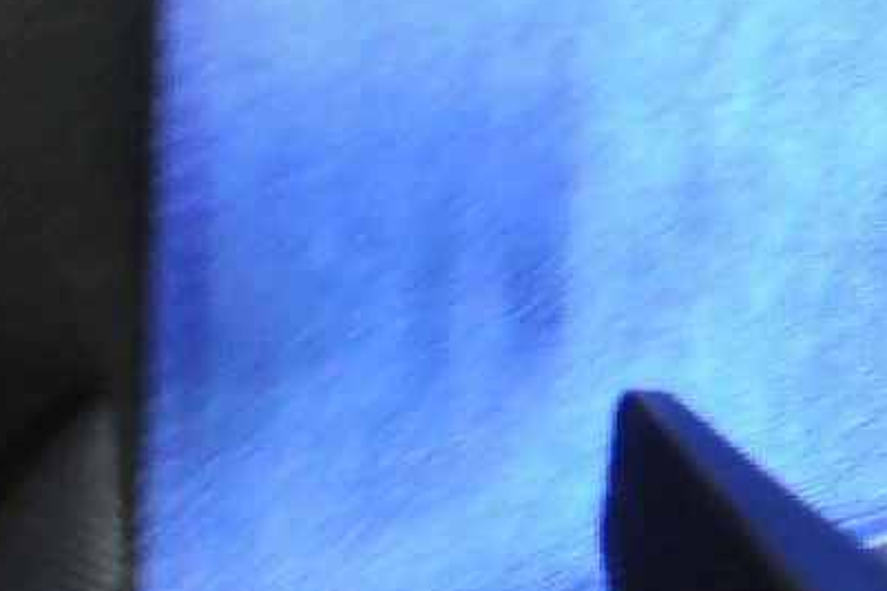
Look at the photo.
1. Identify whether the towel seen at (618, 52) is left or right of the gripper in the image. Answer in JSON.
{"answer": "right"}
2. how far in front of the tool tip is the towel, along the approach
Use inches. No need to be exact. Answer in JSON.
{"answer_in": 1}
